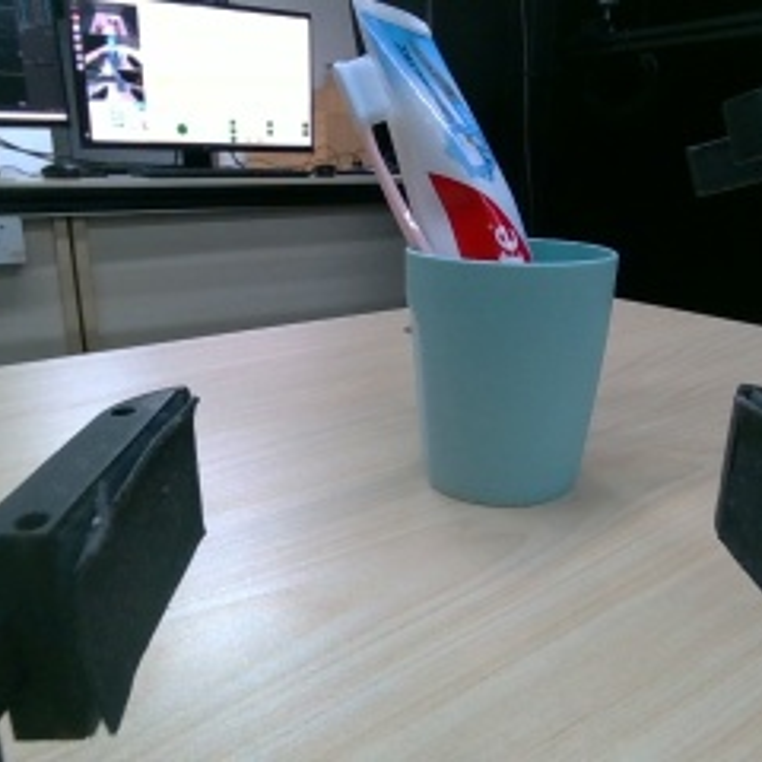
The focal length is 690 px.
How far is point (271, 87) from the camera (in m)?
1.729
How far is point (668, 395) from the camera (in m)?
0.421
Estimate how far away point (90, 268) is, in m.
1.379
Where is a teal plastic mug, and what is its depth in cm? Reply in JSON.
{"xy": [509, 319], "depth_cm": 25.1}
